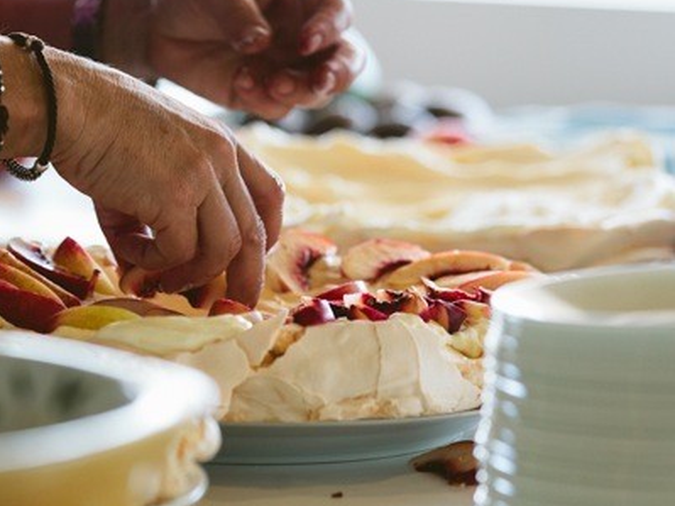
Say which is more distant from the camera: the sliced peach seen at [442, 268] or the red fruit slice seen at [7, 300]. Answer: The sliced peach
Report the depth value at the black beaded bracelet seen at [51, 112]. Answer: 44.6 inches
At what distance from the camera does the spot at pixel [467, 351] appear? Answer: 43.8 inches
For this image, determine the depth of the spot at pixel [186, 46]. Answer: 59.9 inches
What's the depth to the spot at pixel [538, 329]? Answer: 35.4 inches
